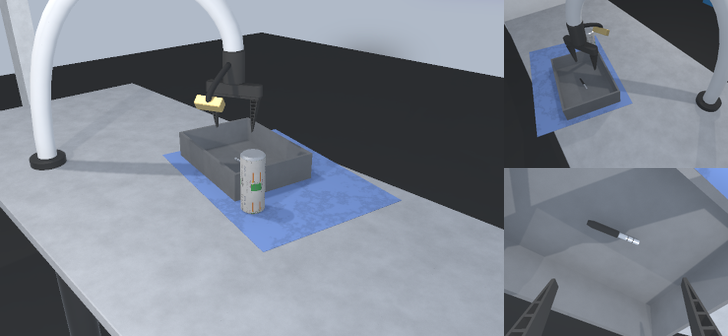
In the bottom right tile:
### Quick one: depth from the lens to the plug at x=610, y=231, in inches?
8.6 in

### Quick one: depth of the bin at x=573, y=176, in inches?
7.5 in

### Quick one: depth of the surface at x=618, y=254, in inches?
10.0 in

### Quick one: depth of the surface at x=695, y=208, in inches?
7.8 in

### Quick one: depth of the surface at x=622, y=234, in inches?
8.8 in

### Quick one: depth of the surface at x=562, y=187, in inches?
7.8 in

